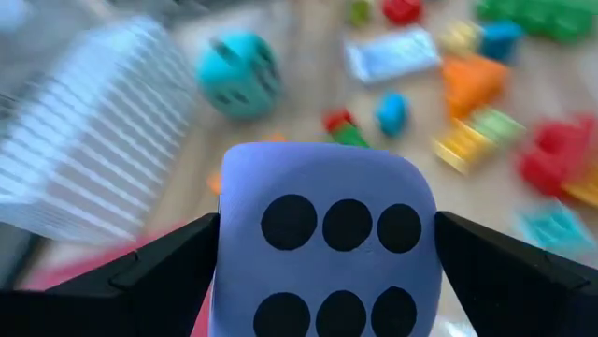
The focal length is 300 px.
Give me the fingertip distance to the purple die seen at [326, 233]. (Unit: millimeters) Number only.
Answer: 8
